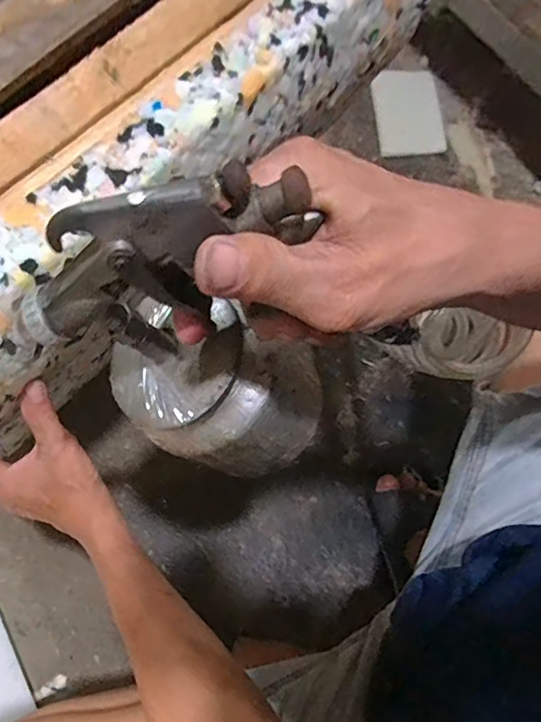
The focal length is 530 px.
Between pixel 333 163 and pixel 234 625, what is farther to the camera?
pixel 234 625

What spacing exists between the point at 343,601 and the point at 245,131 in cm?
55.3

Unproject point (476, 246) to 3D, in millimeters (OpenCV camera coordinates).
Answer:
(71, -36, 227)

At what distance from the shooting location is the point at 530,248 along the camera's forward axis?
24.1 centimetres

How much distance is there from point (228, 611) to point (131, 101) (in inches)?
22.22

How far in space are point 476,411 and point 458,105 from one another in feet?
2.485

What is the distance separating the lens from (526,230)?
24.1cm

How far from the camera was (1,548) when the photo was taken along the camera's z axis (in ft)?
2.016

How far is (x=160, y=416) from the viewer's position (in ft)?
0.934

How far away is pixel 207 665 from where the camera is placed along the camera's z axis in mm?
315

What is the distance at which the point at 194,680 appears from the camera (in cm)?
30.3

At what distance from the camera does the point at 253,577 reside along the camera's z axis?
0.676m

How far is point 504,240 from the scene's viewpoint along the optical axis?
234 mm

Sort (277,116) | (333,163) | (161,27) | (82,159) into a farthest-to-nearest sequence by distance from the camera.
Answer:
(277,116), (161,27), (82,159), (333,163)

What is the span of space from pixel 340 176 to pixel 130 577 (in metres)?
0.280

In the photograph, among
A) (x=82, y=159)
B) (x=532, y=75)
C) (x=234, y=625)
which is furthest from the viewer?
(x=532, y=75)

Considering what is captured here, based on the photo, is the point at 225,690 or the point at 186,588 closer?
the point at 225,690

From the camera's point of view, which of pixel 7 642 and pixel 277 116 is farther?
pixel 7 642

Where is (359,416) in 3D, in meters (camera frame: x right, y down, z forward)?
(0.124, 0.095, 0.827)

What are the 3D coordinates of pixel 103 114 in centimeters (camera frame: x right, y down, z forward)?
(-10.9, -14.8, 35.9)

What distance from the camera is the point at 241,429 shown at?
299mm

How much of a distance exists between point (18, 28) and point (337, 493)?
613 millimetres

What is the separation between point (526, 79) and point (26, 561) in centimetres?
99.3
